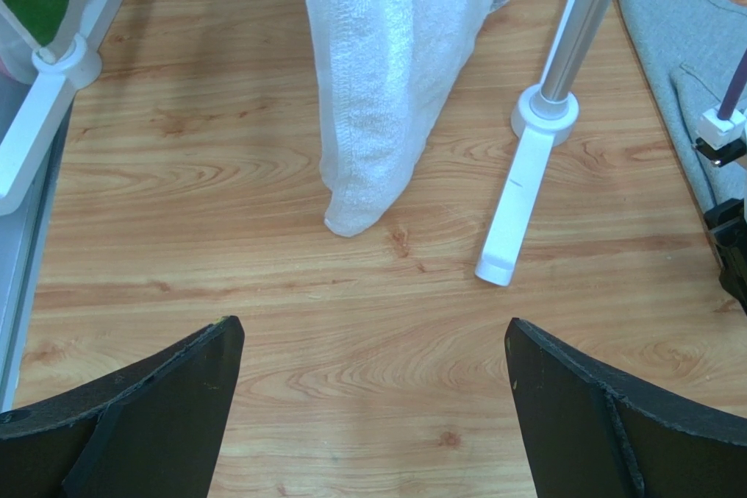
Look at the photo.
Looking down the gripper's axis, the fingertips are behind the white towel near (393, 45) by 16.0 centimetres.
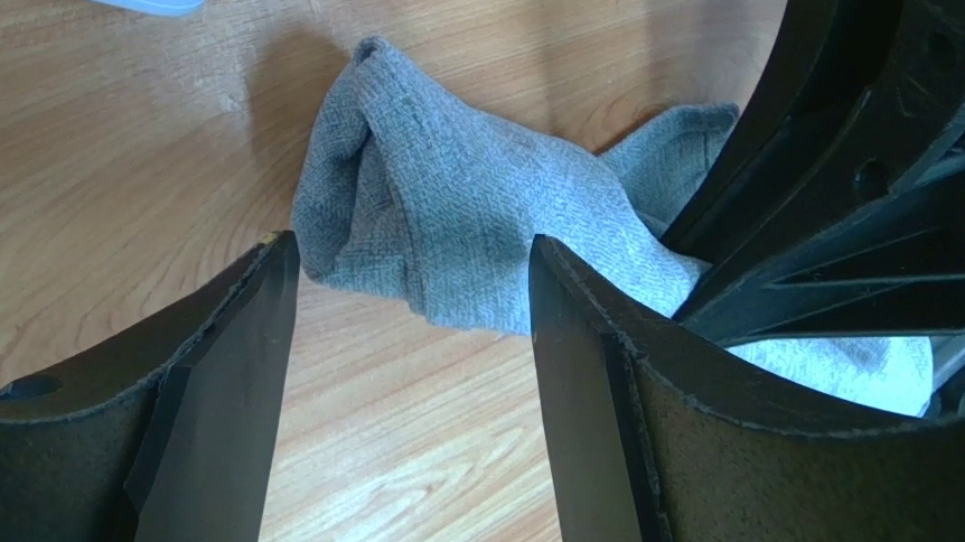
Looking down the gripper's axis, the fingertips are behind the cloth near (433, 188) by 1.0 centimetres.
